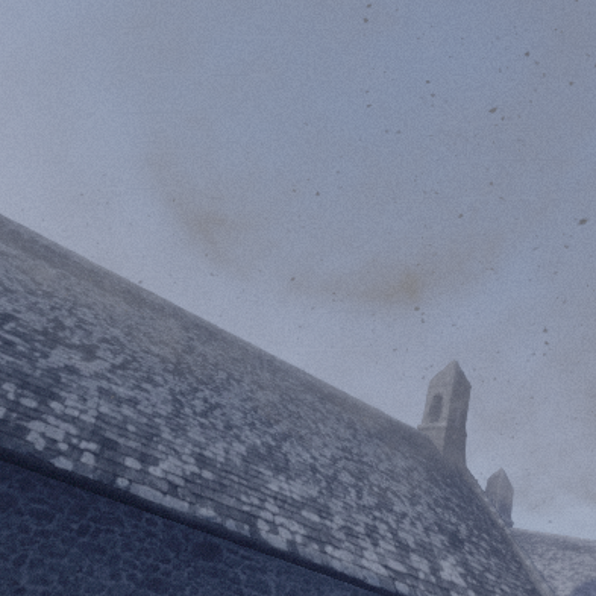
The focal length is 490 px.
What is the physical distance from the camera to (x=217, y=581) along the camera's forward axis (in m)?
10.3

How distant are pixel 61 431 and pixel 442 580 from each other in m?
10.6

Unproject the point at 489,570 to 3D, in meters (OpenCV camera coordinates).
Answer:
(6.01, 8.51, 15.45)

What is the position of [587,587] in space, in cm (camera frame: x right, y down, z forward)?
(1558, 1548, 2633)

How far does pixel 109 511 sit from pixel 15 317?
5.54 m

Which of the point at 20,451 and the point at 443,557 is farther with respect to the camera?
the point at 443,557

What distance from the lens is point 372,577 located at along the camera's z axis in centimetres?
1192

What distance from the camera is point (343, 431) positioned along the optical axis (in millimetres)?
17475

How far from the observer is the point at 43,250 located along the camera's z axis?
16003 mm

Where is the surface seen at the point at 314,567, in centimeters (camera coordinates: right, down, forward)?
(40, 600, 1118)

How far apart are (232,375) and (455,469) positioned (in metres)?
11.0

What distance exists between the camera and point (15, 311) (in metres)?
12.4

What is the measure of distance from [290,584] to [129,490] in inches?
165

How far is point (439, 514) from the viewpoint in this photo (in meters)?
16.5

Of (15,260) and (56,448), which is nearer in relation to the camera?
(56,448)

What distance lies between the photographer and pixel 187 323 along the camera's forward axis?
58.1ft

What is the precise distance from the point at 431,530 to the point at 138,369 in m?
10.2

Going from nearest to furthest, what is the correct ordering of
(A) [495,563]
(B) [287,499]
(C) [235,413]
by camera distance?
(B) [287,499]
(C) [235,413]
(A) [495,563]

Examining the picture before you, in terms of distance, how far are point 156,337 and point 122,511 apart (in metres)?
6.55

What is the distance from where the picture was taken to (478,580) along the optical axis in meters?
14.7

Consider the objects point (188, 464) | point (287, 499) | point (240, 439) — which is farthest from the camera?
point (240, 439)

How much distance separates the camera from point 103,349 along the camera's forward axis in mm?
13230

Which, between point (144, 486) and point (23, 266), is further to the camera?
point (23, 266)
